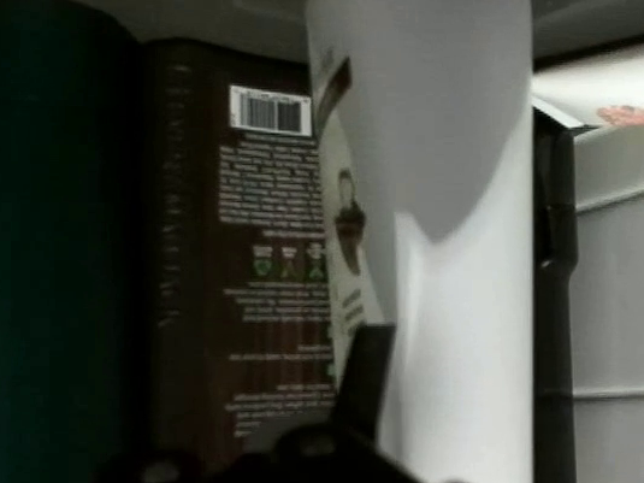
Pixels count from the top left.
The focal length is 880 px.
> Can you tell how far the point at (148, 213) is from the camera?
It's roughly 10.0 inches from the lens.
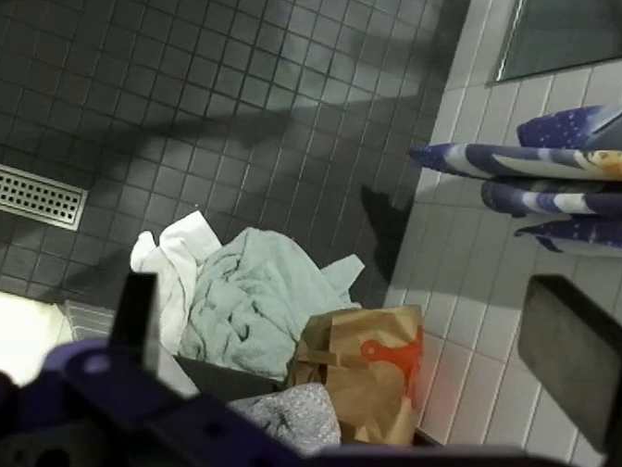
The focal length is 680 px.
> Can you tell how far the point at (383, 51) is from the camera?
It's roughly 52.6 inches from the lens.
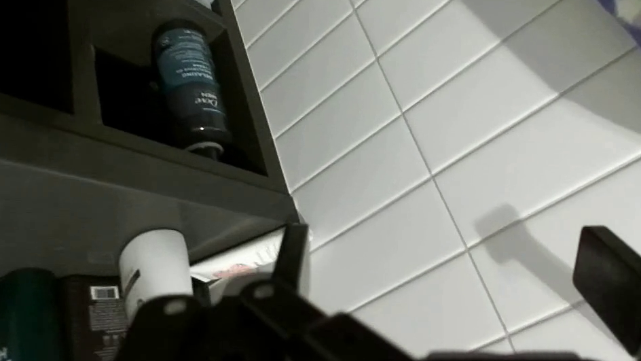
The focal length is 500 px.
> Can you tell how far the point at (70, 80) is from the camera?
It's roughly 15.7 inches from the lens.
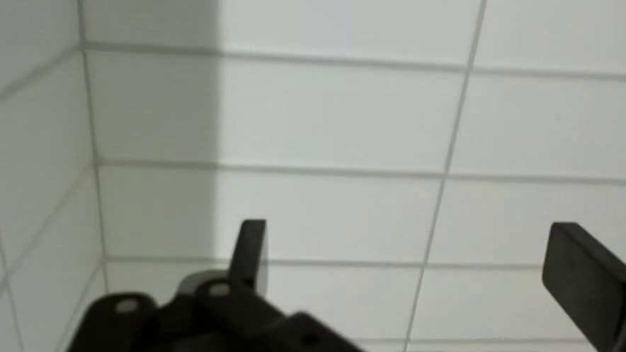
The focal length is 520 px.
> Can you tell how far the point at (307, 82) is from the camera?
It's roughly 12.1 inches from the lens.
